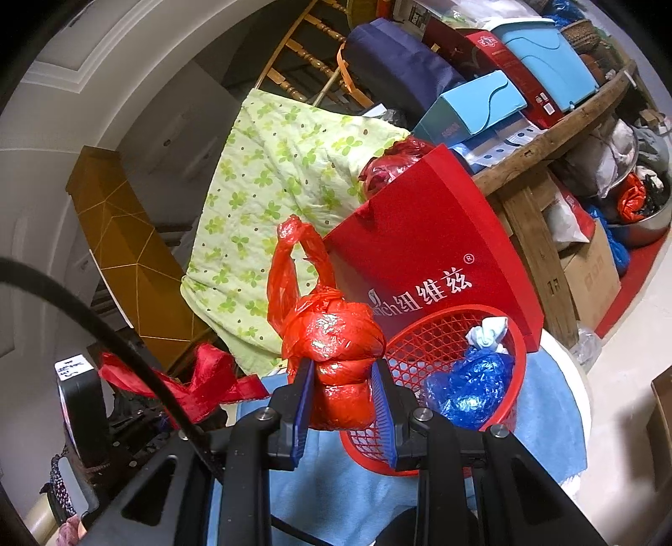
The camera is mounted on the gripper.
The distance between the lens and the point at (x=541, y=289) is 0.47 meters.
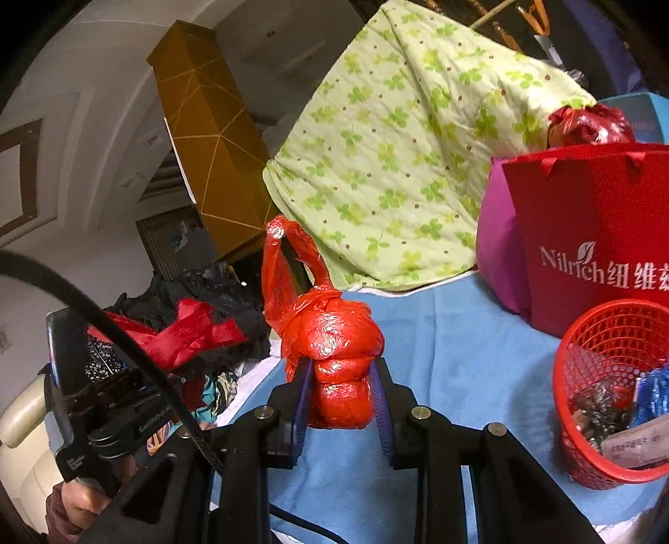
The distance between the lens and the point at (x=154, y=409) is 0.12 meters.
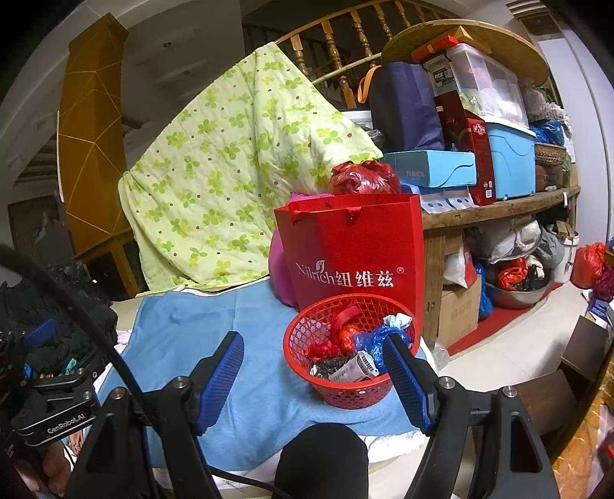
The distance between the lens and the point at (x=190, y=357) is 0.61 meters.
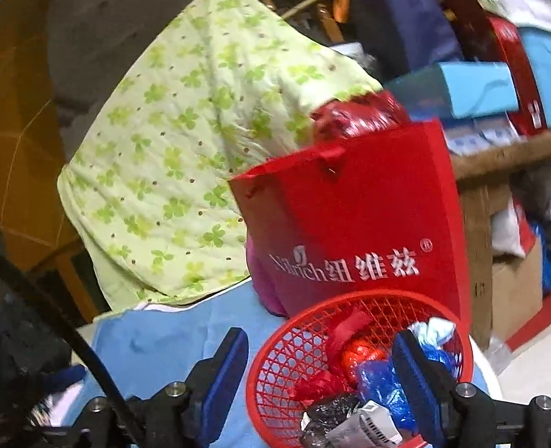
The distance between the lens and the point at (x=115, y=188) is 1.18 meters.
